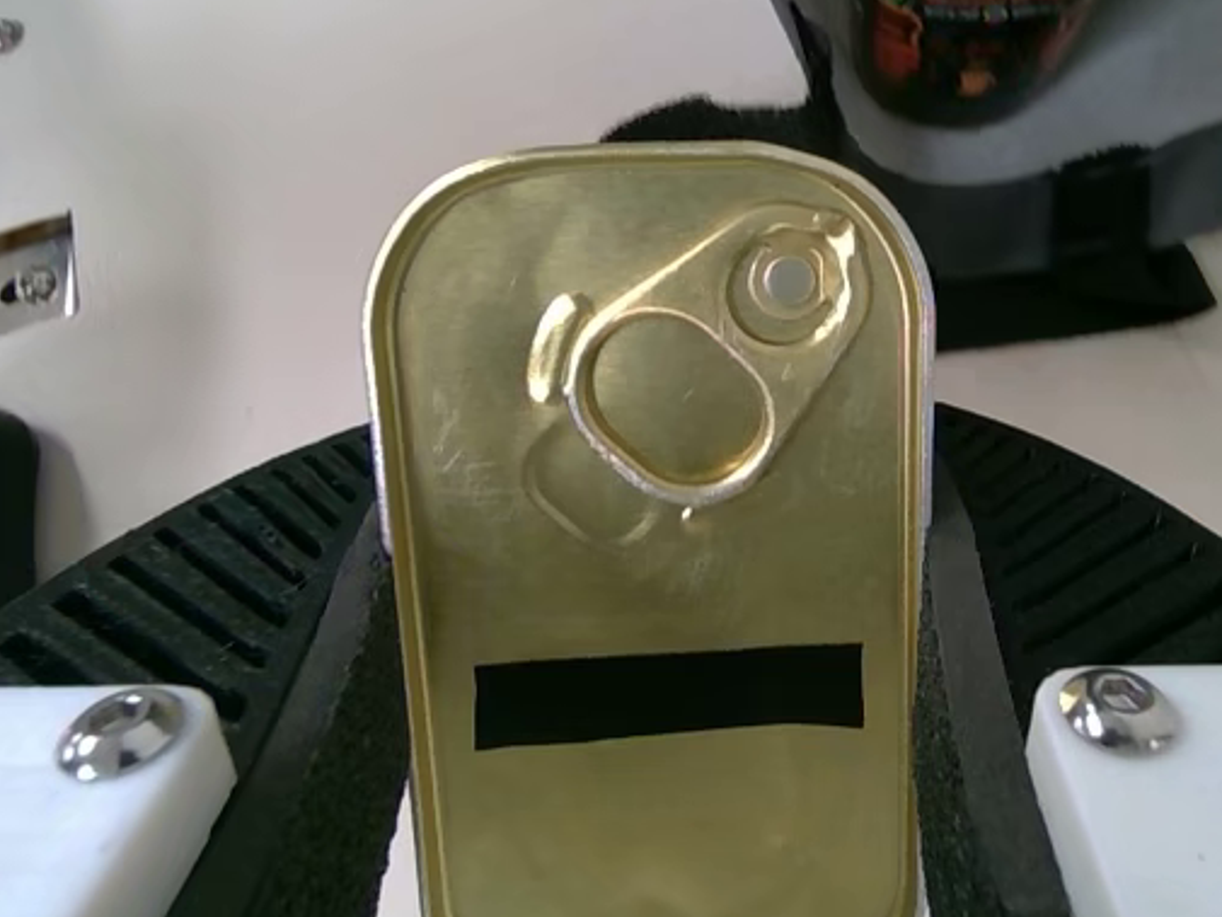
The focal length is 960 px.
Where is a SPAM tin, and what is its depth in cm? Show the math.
Position in the image: (656, 572)
Edge pixels: (390, 545), (923, 545)
Span in pixels = 923 - 390 = 533 px
Physical span ≈ 5.1 cm
Depth = focal length · physical span / span in pixels = 960 · 5.1 / 533 = 9.2 cm
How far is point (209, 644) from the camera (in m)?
0.076
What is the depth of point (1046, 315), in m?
0.262
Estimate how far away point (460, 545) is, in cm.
9.1
